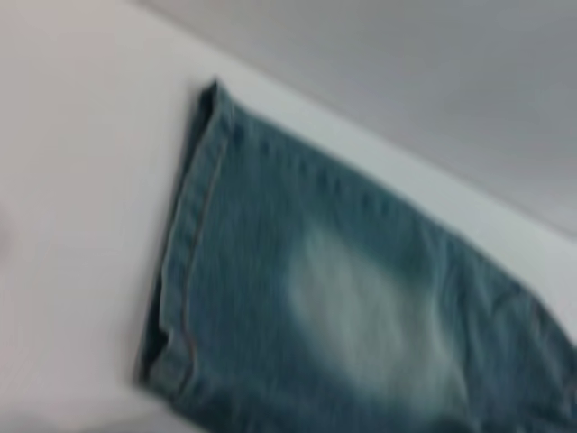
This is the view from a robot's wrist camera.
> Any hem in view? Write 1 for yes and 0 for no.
1
